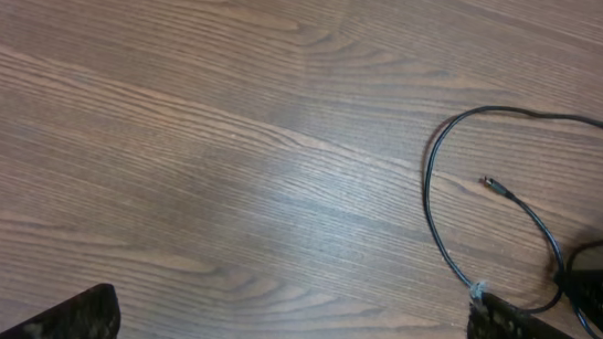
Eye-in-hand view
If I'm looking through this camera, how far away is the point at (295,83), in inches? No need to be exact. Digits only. 16
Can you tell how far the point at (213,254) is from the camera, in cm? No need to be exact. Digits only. 38
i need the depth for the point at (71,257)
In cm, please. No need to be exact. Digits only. 36
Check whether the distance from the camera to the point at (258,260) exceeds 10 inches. yes
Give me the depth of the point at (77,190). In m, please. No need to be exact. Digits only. 0.37
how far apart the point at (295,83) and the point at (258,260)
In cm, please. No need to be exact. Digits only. 20
